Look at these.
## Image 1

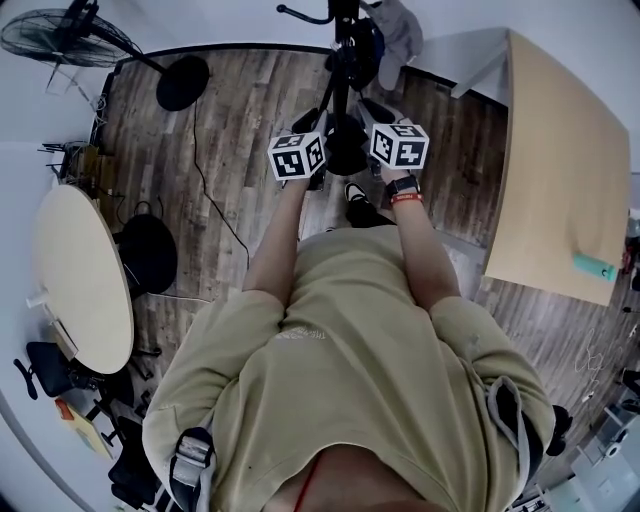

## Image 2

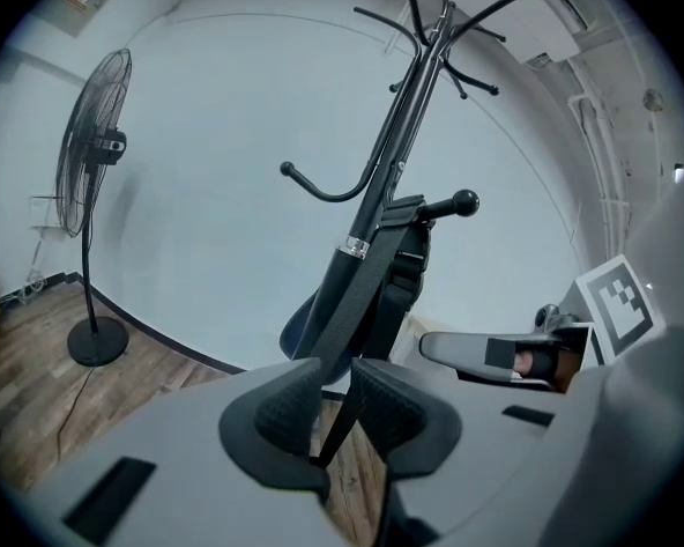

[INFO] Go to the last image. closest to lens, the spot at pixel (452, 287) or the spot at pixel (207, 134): the spot at pixel (207, 134)
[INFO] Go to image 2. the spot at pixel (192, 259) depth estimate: 725 millimetres
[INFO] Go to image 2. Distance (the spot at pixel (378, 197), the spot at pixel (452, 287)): 1026 millimetres
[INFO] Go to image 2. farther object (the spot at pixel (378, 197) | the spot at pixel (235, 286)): the spot at pixel (235, 286)
